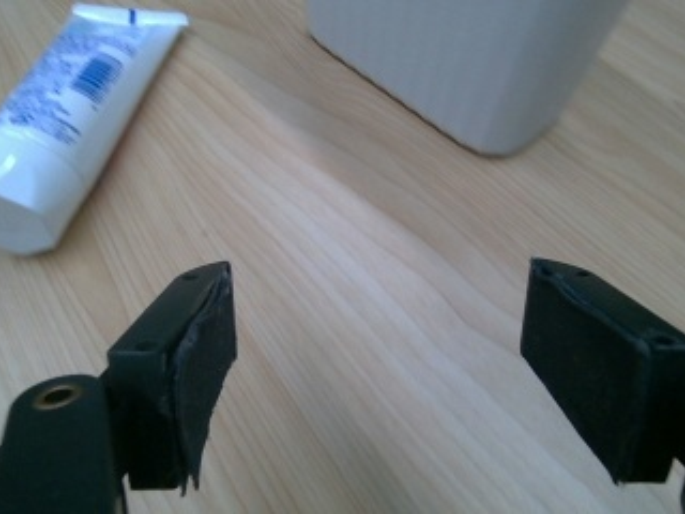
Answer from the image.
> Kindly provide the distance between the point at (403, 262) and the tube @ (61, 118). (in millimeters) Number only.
144
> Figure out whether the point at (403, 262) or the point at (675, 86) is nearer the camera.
point at (403, 262)
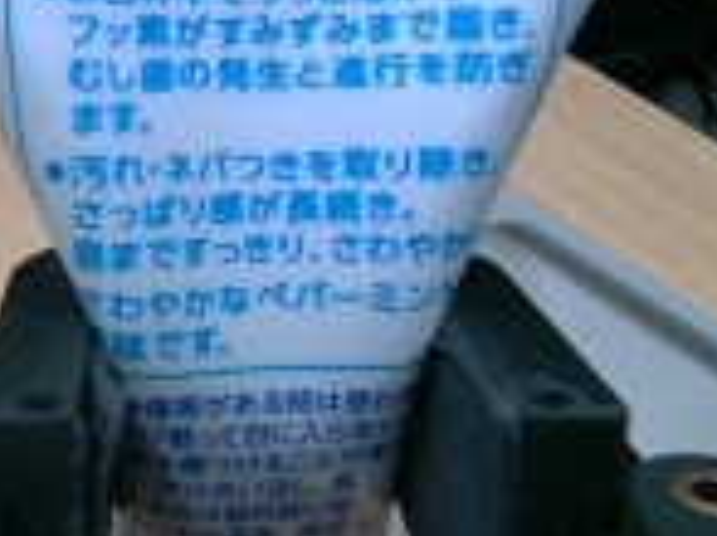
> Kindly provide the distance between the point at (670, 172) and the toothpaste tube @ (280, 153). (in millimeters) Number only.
443
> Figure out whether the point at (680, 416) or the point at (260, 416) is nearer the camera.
point at (260, 416)
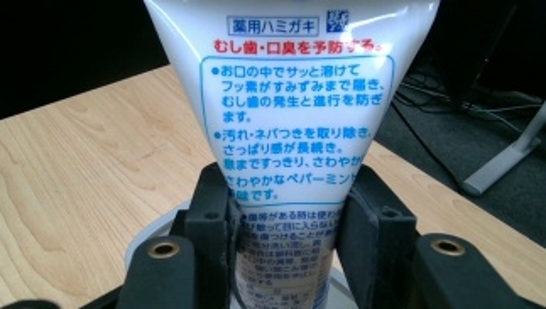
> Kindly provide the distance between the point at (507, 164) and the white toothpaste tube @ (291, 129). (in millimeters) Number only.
1649
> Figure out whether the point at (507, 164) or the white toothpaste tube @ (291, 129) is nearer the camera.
white toothpaste tube @ (291, 129)
